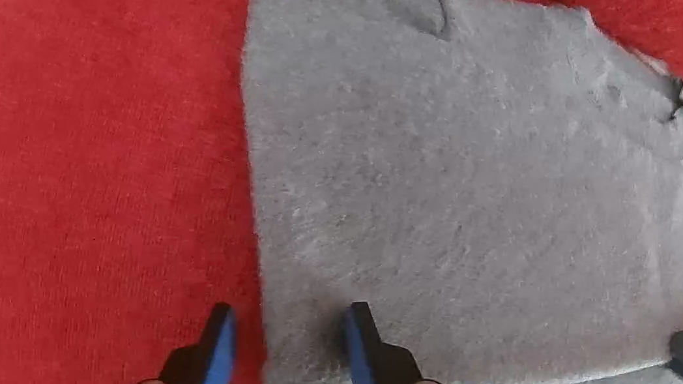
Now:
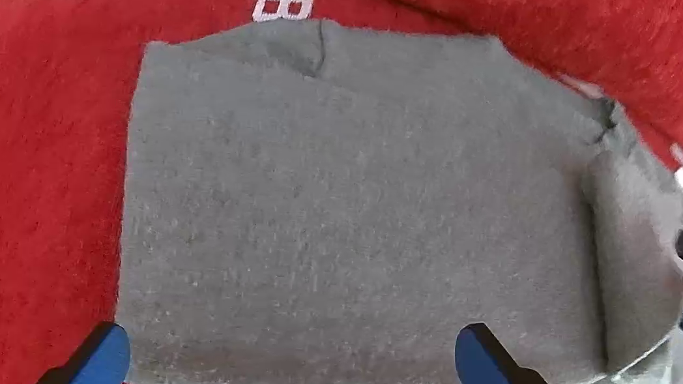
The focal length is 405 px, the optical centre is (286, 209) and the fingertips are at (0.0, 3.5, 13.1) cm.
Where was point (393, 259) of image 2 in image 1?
[529, 244]
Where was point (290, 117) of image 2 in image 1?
[431, 84]
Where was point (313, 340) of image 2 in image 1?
[466, 330]
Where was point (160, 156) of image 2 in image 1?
[294, 127]
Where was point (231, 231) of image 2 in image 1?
[384, 213]
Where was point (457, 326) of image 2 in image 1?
[580, 310]
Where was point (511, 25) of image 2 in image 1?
[599, 0]
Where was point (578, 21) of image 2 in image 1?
[662, 4]
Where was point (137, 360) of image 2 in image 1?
[302, 369]
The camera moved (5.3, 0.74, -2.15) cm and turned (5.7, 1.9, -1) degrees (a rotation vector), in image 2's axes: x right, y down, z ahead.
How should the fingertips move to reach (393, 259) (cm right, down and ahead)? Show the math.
Match in image 1: (529, 244)
Lens distortion: too large to triangulate
Depth: about 17.3 cm
Right of the camera = (x - centre x) * depth / focal length = (393 - 286) * 17.3 / 405 = 4.6 cm
Down from the camera = (y - centre y) * depth / focal length = (259 - 209) * 17.3 / 405 = 2.1 cm
From the fingertips = (right, down, depth) - fingertips = (4.6, 2.1, 17.3) - (0.0, 3.5, 13.1) = (4.6, -1.4, 4.2) cm
Would the fingertips close on that exact spot? no
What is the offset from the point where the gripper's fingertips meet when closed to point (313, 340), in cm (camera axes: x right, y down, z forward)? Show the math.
Match in image 1: (466, 330)
Lens distortion: too large to triangulate
Depth: about 15.7 cm
Right of the camera: about 1.1 cm
Down from the camera: about 5.3 cm
From the fingertips = (right, down, depth) - fingertips = (1.1, 5.3, 15.7) - (0.0, 3.5, 13.1) = (1.1, 1.8, 2.6) cm
Would the fingertips close on that exact spot? no
